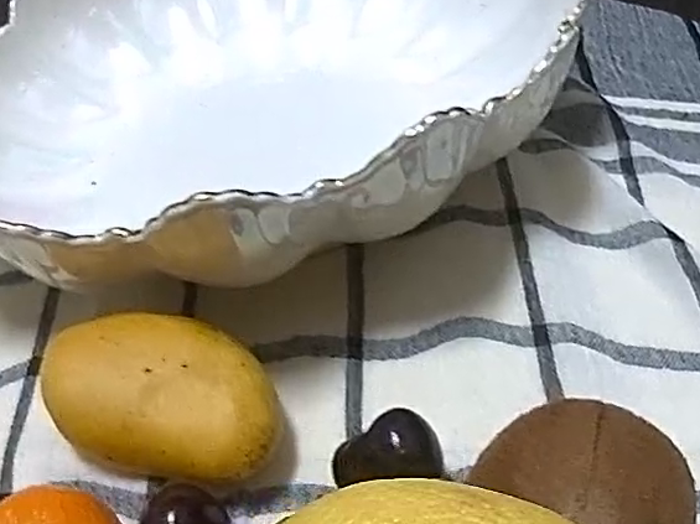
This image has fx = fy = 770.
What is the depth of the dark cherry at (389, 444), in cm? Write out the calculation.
True size ≈ 2.6 cm
Edges: (337, 449), (438, 441)
Apparent size = √((438 − 337)² + (449 − 441)²) = 101 px
Distance = focal length × true size ÷ apparent size = 770 × 2.6 ÷ 101 = 19.8 cm
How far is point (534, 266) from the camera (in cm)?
25.7
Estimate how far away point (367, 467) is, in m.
0.193
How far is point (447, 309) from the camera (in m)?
0.251
